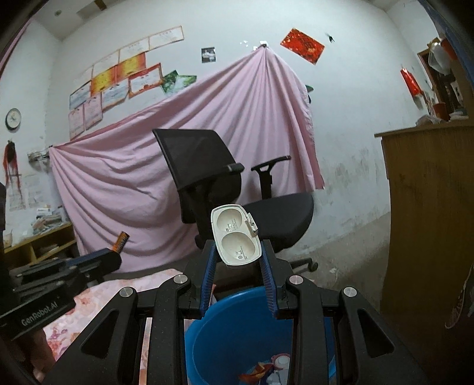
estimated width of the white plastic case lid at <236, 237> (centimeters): 3.0
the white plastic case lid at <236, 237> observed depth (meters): 0.123
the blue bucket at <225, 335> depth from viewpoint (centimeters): 30.1
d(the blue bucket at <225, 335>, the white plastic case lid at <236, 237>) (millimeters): 315
